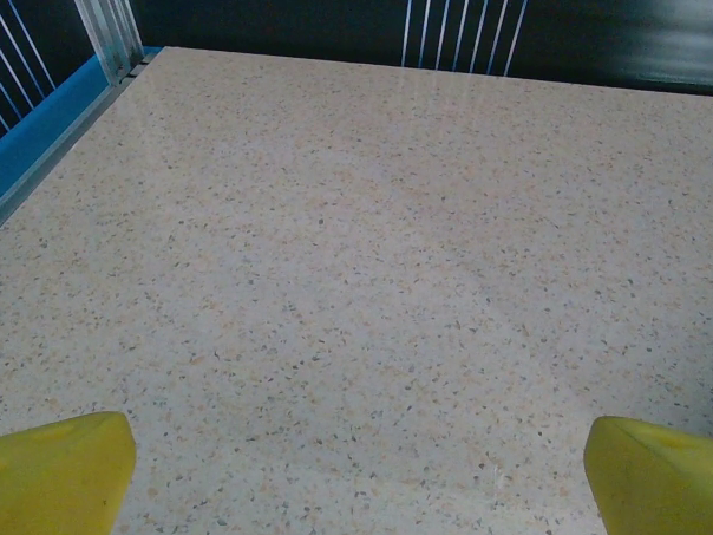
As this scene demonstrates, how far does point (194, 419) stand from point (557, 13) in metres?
0.48

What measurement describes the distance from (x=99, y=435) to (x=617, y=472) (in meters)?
0.09

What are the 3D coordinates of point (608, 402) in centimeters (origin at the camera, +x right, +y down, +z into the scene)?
(13.6, 7.2, 24.6)

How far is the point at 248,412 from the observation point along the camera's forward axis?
0.24 meters

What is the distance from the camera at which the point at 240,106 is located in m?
0.43

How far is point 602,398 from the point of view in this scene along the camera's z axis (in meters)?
0.25

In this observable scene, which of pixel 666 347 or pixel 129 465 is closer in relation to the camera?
pixel 129 465

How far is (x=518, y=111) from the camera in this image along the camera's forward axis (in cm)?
43.7

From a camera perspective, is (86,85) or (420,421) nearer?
(420,421)

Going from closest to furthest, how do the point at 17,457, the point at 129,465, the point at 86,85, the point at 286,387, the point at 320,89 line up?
the point at 17,457
the point at 129,465
the point at 286,387
the point at 320,89
the point at 86,85

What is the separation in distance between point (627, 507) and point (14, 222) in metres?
0.39

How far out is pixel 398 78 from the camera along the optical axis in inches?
18.58

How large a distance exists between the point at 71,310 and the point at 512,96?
0.42 m

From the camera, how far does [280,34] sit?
0.50 metres

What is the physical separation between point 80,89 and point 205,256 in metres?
0.32

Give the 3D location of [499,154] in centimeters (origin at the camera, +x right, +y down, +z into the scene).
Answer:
(12.1, -9.6, 39.1)

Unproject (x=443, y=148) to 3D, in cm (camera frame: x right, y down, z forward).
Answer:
(7.4, -10.2, 39.5)

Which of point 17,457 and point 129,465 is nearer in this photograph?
point 17,457

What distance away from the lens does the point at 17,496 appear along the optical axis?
2.46 inches

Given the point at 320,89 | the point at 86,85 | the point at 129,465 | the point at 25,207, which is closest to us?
the point at 129,465

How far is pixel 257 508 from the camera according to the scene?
0.21 meters

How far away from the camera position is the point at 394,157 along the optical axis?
38.4 centimetres
